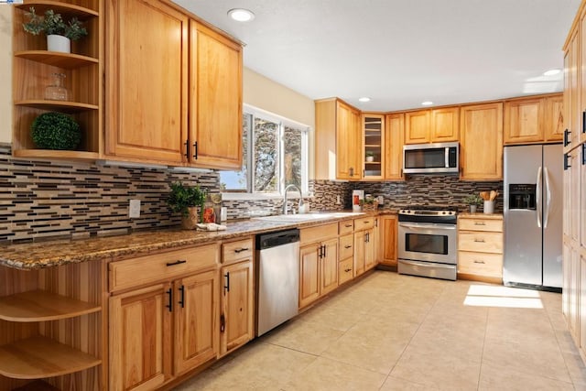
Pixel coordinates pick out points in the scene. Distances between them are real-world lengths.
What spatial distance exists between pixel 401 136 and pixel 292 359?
387 cm

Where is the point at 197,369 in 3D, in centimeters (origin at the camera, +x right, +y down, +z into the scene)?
(-59, 107, 221)

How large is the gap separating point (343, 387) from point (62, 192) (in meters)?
2.00

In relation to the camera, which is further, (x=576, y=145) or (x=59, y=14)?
(x=576, y=145)

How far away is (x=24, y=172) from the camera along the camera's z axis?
6.29 feet

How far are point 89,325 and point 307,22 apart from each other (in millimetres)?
2306

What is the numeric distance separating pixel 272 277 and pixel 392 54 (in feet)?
7.11

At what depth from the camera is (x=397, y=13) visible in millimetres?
2414

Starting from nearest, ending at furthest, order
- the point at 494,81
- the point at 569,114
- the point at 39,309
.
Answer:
the point at 39,309
the point at 569,114
the point at 494,81

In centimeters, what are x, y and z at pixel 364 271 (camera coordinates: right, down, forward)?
(94, 100, 470)

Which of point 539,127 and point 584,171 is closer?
point 584,171

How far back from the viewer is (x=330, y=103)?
4695 mm

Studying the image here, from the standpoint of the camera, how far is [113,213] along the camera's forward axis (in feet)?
7.66

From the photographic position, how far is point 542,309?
359 centimetres

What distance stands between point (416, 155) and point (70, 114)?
4.35 m

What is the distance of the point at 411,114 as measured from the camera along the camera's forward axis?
17.3 feet

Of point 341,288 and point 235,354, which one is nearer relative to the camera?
point 235,354

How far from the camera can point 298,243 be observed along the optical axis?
10.3 feet

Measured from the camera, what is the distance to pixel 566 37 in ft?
9.00

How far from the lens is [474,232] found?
462 centimetres

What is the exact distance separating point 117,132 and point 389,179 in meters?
4.22

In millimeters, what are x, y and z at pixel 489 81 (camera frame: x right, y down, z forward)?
(2133, -1233, 3898)

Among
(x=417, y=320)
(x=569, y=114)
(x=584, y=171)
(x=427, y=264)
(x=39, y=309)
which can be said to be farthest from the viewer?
(x=427, y=264)
